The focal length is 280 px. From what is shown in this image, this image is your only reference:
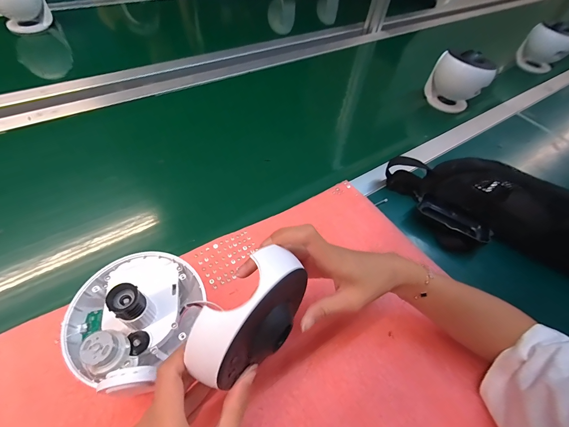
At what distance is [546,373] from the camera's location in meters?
0.249

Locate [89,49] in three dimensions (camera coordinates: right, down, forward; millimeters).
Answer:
(-904, -758, 1318)

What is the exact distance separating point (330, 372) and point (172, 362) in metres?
0.188

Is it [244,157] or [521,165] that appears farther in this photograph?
[244,157]

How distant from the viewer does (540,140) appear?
2.021 ft

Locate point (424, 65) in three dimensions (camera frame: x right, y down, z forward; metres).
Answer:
(0.563, -0.592, 1.140)

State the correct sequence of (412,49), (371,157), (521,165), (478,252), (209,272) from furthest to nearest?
(412,49), (371,157), (521,165), (478,252), (209,272)

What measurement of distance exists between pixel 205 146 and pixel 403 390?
1.387 m

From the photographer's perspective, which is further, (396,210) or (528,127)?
(528,127)

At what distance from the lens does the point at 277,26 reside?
1132 mm

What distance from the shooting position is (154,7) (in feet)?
3.379

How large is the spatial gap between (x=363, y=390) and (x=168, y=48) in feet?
5.502

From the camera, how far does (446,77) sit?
64.3cm

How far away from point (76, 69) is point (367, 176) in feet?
4.932

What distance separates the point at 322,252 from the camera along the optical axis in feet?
0.772

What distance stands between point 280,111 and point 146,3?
24.75 inches

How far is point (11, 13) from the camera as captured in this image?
0.681 metres

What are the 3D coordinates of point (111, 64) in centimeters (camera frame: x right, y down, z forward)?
(-84.3, -72.7, 138.9)

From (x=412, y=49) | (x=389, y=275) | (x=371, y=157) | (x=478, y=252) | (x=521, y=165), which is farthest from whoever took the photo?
(x=412, y=49)

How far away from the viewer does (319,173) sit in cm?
134.6

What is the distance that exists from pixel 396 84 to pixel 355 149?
43.8 cm

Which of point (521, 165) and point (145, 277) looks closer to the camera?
point (145, 277)

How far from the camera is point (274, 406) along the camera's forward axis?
0.287m
